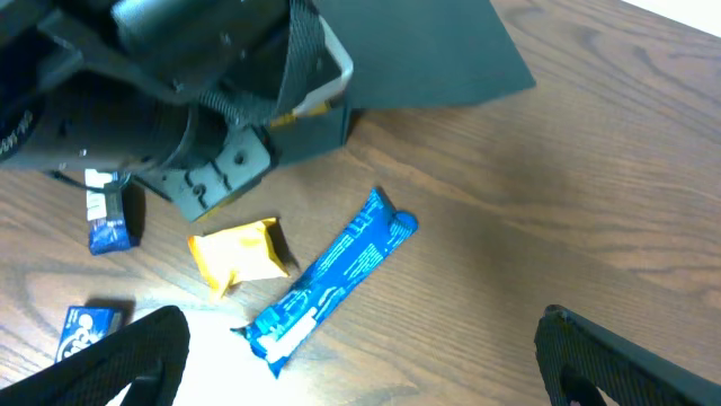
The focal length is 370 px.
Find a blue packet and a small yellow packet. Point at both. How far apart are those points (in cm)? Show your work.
Blue packet: pixel (381, 227), depth ~ 32.9 cm
Small yellow packet: pixel (233, 253), depth ~ 32.3 cm
Difference in the image plane ~ 13.3 cm
Depth difference = 32.9 - 32.3 = 0.6 cm
Distance = sqrt(difference in the image plane**2 + depth difference**2) = sqrt(13.3**2 + 0.6**2) = 13.3 cm
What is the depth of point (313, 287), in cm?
30.4
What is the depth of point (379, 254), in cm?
32.4
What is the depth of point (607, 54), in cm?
44.8
